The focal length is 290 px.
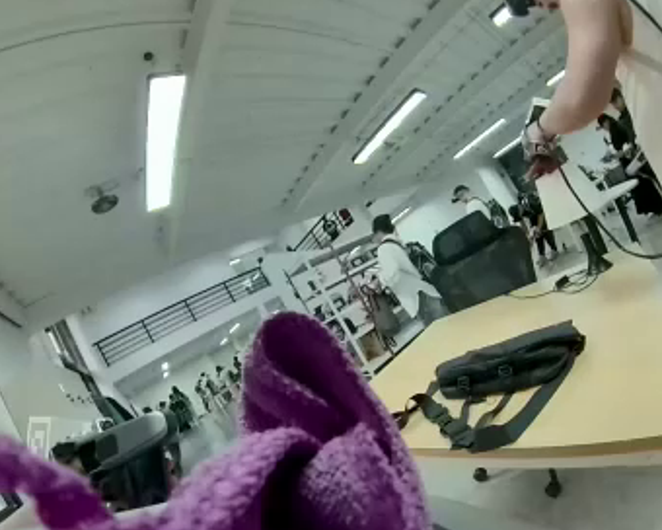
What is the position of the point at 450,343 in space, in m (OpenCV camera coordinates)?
(0.440, 0.271, 1.005)

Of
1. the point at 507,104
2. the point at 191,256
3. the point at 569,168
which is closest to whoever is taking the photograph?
the point at 569,168

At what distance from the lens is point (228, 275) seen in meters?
4.53

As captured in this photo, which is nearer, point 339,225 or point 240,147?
point 240,147

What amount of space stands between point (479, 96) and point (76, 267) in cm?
598.0

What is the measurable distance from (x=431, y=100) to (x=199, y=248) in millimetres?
3740

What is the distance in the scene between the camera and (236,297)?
4.42 meters

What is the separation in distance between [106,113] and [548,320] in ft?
8.52

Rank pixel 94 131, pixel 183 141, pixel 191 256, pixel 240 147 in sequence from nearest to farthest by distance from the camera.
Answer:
1. pixel 94 131
2. pixel 183 141
3. pixel 240 147
4. pixel 191 256

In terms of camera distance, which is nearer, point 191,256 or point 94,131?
point 94,131

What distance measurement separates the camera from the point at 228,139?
268.3cm

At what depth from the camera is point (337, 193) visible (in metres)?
4.87

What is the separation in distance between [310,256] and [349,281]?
641 millimetres

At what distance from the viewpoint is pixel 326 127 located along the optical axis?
3.44 metres

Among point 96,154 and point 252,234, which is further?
point 252,234

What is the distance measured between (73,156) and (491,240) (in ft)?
8.84

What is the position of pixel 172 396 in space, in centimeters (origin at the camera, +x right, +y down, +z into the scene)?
(-253.9, 197.5, 394.9)

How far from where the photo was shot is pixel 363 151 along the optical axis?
3631mm

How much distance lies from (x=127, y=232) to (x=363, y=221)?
11.215ft

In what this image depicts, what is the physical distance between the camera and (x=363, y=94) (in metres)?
3.17

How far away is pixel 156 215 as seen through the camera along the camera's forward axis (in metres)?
2.91

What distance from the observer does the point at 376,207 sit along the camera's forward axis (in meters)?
5.33

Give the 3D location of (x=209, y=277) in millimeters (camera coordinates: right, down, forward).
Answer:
(-1908, 146, 4461)
